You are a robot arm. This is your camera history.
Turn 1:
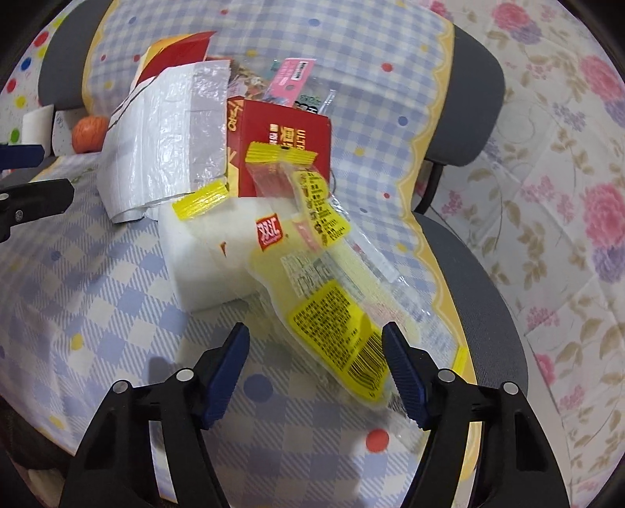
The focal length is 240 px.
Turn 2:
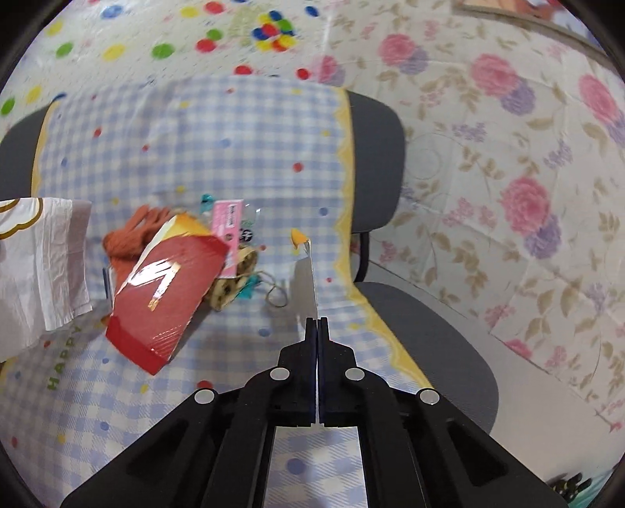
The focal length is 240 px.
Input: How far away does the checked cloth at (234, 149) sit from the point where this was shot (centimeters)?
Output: 31.1
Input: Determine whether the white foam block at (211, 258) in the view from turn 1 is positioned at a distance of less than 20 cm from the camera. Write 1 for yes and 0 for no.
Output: 1
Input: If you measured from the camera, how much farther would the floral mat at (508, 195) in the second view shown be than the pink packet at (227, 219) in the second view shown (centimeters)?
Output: 7.2
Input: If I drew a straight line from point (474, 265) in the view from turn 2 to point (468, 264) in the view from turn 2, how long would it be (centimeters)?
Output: 1.4
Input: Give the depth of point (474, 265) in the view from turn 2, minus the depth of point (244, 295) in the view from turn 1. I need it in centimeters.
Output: 28.3
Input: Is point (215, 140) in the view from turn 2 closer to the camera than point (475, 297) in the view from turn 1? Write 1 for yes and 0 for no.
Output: 0
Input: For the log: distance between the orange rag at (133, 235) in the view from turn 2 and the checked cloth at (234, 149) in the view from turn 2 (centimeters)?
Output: 19.4
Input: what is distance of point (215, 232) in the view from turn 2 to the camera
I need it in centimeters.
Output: 25.6
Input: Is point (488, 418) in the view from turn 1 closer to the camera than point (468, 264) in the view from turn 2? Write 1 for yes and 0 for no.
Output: 1
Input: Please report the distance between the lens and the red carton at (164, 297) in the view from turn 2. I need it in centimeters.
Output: 19.7
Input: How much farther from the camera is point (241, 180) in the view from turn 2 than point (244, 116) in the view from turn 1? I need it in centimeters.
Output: 17.8
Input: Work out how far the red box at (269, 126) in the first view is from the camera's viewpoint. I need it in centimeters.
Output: 16.3
